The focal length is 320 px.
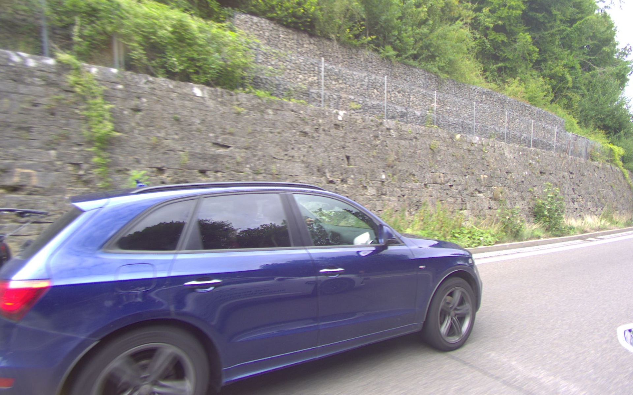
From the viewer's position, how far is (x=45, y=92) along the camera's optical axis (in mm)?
5735

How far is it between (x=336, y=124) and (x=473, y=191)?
19.9ft

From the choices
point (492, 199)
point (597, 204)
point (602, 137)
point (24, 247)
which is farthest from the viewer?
point (602, 137)

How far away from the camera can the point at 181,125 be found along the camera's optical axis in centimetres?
682

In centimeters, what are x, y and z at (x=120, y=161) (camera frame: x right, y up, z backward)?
(-372, 69, -610)

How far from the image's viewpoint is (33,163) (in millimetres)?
5471

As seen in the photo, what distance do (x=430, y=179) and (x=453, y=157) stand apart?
1766 mm

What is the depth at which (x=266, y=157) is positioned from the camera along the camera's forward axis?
25.1 ft

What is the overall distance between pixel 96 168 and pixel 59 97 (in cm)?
144

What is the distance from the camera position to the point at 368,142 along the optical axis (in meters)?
9.55

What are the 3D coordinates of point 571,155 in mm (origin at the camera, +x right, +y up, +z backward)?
(14190, 2408, -18248)

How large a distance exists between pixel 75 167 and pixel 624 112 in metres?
38.0

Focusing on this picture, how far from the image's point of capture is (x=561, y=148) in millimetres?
19250

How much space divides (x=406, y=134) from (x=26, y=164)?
9.39 metres

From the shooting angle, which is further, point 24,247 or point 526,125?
point 526,125

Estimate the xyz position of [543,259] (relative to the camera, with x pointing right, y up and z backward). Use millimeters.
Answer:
(5720, -1461, -8251)

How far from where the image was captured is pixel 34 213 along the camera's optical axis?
1802 mm

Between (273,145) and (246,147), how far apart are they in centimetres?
67

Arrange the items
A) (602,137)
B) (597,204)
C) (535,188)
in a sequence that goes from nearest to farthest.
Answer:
(535,188) → (597,204) → (602,137)

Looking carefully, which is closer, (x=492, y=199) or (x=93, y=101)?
(x=93, y=101)

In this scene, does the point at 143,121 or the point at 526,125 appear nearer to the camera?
the point at 143,121

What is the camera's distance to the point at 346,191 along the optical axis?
8.71 m

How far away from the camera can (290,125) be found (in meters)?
8.21
